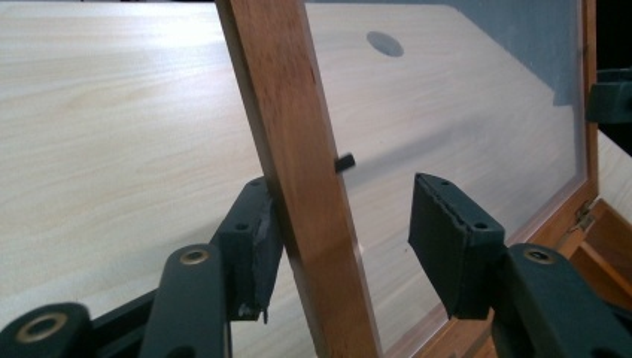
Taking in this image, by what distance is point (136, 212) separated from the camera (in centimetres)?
17.8

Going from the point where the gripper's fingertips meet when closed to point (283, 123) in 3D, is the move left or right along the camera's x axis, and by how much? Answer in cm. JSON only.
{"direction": "left", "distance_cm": 1.7}

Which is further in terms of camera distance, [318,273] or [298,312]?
[298,312]

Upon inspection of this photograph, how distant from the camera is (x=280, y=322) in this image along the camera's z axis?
0.17 metres

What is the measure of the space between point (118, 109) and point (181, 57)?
0.245 feet

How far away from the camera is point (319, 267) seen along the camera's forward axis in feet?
0.28

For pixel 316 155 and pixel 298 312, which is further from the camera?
pixel 298 312

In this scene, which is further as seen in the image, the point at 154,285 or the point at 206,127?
the point at 206,127

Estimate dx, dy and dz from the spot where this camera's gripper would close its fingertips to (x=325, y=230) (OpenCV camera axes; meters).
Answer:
(-0.007, 0.006, -0.028)

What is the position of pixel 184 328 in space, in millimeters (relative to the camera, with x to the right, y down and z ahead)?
(-20, 23, 49)

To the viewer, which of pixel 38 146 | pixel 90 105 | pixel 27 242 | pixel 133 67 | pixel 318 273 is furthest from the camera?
pixel 133 67

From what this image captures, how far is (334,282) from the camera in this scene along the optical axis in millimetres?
87

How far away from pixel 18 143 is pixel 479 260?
0.23m

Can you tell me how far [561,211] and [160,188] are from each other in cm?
25.6

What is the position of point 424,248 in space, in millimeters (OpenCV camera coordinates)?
(29, 19, 87)

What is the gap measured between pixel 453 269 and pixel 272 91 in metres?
0.06

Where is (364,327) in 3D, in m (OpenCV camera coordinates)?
(0.014, 0.043, 0.095)

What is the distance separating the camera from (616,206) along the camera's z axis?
1.126ft

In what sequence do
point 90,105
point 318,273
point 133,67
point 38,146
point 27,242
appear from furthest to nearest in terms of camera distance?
1. point 133,67
2. point 90,105
3. point 38,146
4. point 27,242
5. point 318,273

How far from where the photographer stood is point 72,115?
20.0 cm

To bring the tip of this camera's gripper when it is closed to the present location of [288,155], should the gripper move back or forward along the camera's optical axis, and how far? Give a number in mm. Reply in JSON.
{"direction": "back", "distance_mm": 33}

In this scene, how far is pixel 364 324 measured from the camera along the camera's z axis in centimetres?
9.5

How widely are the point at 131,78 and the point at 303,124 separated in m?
0.21

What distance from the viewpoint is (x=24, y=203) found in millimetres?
163

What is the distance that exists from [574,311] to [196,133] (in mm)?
218

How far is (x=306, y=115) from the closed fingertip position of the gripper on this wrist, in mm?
41

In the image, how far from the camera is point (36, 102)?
19.7 cm
